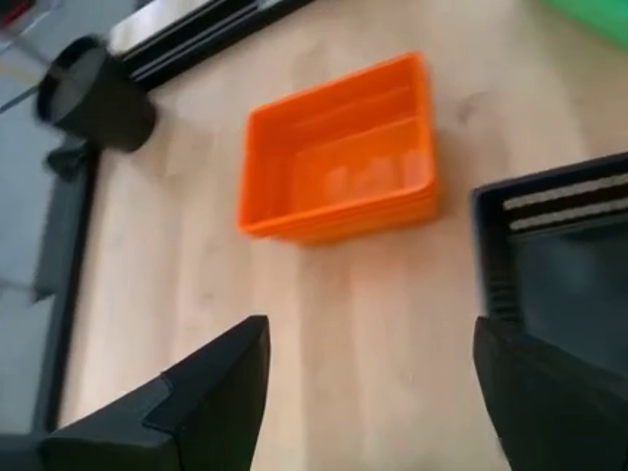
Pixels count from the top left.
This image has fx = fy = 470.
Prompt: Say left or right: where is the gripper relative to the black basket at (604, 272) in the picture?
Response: Left

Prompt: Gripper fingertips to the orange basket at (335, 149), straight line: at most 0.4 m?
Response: Yes

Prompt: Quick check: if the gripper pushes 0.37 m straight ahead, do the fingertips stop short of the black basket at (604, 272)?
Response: No

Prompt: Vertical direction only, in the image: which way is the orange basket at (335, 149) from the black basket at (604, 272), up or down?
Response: Up

